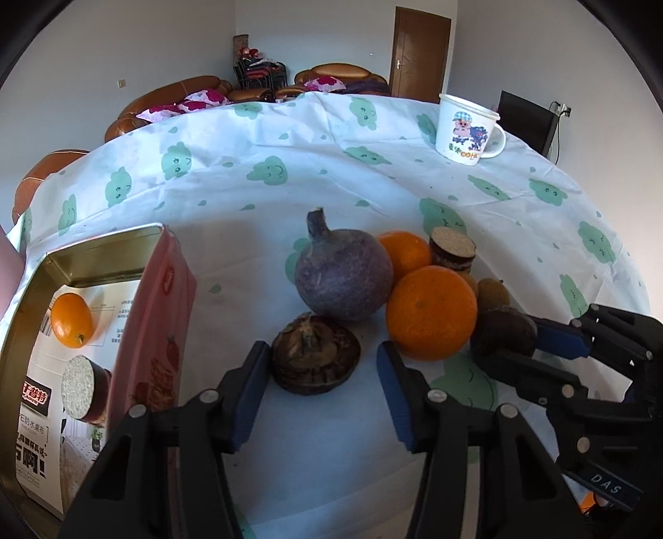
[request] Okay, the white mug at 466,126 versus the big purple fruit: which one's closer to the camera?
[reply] big purple fruit
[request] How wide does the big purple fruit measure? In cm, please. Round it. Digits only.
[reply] 5
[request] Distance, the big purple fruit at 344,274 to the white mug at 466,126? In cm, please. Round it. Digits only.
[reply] 32
